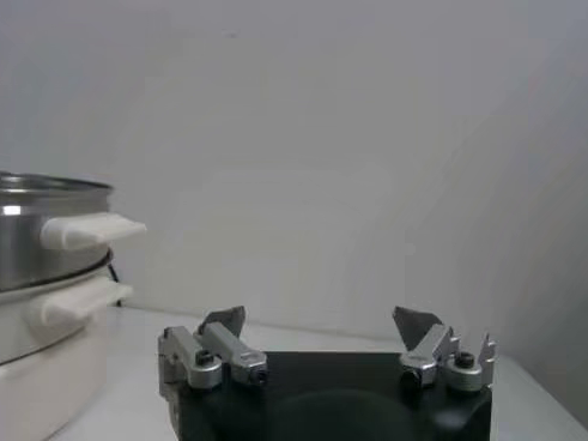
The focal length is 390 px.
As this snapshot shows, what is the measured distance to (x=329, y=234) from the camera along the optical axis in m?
0.62

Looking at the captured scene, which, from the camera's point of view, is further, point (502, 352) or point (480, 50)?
point (502, 352)

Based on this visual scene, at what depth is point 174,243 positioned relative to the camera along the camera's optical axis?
0.66 metres

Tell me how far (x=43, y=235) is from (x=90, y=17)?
513mm

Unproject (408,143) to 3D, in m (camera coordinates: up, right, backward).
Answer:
(0.115, 0.171, -0.580)

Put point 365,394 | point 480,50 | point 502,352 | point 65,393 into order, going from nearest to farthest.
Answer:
point 365,394
point 65,393
point 480,50
point 502,352

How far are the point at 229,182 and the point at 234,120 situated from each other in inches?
3.91

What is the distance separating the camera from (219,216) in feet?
2.11

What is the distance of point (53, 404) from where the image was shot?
13.36 inches

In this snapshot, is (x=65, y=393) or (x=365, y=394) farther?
(x=65, y=393)

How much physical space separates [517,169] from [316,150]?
0.29 meters

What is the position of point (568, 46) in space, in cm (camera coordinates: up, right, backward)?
(24.0, 37.8, -52.7)

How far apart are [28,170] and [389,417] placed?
30.07 inches

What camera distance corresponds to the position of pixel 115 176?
2.188ft

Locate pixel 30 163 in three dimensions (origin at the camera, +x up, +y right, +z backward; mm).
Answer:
(98, -457, -686)

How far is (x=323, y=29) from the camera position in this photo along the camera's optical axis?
0.58 metres

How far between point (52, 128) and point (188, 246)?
31.0 cm

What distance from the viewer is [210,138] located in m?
0.64

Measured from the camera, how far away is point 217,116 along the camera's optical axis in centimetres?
63.2

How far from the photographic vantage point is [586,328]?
570 millimetres

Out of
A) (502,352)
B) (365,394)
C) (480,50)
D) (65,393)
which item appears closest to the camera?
(365,394)

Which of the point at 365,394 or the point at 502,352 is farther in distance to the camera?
the point at 502,352

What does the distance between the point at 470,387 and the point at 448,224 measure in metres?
0.47
